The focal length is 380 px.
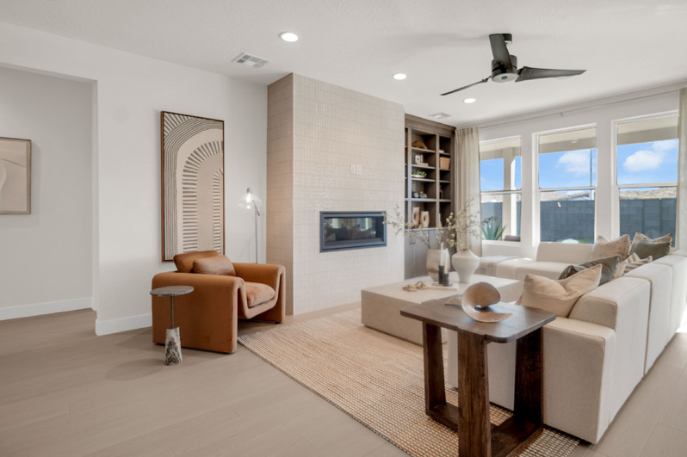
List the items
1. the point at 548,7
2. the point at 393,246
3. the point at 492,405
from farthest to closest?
the point at 393,246
the point at 548,7
the point at 492,405

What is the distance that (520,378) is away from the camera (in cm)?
206

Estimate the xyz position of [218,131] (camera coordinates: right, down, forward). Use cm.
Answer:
(-143, -113, 435)

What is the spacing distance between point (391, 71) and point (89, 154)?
12.5 ft

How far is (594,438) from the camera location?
5.97 feet

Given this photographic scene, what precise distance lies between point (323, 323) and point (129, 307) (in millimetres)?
1944

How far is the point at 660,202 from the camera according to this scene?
4.67 meters

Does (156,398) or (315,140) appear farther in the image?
(315,140)

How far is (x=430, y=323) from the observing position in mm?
1868

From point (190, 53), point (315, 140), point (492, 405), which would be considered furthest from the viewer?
point (315, 140)

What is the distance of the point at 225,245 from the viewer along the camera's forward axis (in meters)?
4.47

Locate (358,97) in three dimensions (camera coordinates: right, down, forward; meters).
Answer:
(0.21, -1.73, 4.85)

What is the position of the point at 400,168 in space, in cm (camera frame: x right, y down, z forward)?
(86, -90, 549)

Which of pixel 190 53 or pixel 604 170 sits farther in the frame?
pixel 604 170

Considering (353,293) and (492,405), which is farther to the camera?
(353,293)

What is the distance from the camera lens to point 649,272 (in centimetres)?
262

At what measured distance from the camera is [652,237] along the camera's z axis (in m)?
4.75

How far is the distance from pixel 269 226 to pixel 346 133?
1.52 meters

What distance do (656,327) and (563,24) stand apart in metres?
2.45

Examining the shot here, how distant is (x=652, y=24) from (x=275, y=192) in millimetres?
3958

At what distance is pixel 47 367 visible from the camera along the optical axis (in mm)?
3004

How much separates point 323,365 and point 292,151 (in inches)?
93.7

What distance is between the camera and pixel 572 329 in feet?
6.15
